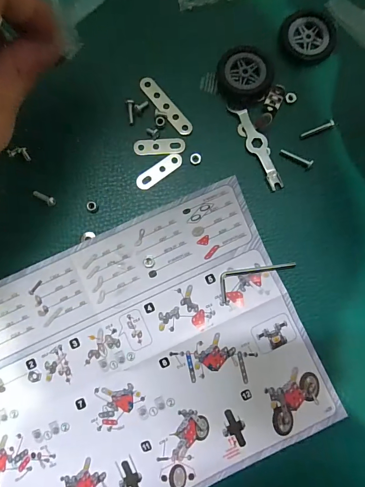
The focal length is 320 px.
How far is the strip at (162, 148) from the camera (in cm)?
21.7
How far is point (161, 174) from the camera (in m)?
0.213
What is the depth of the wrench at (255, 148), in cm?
21.5
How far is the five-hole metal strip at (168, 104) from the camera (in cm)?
21.8
